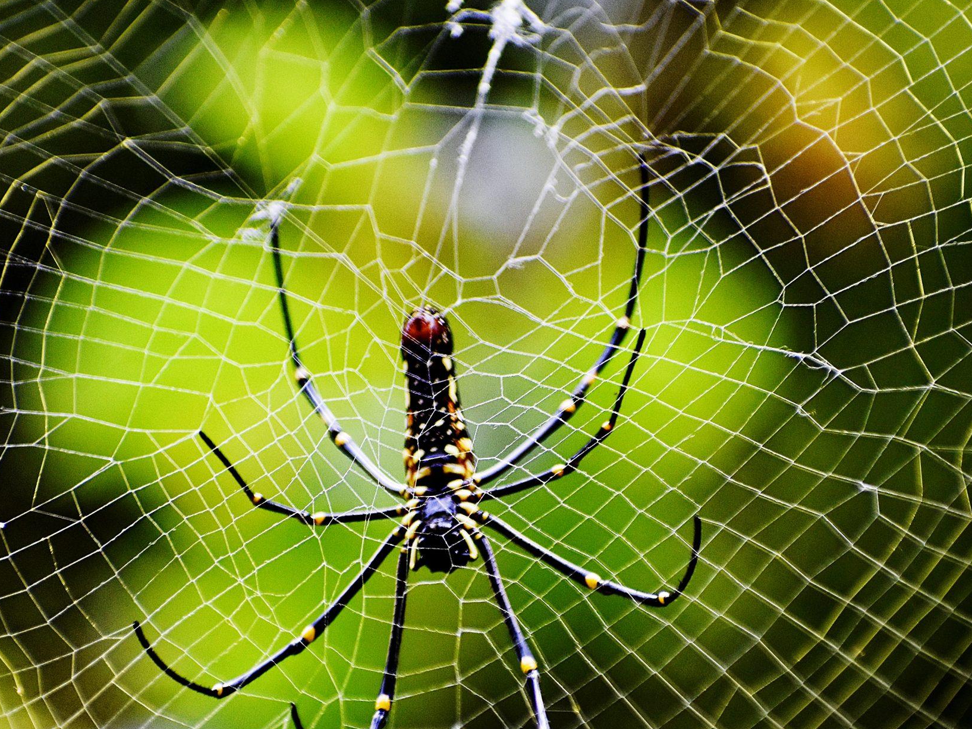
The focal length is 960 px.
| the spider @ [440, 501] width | 7.1cm. |
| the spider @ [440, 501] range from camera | 14.8cm. |
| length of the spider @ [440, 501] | 10.1cm. |
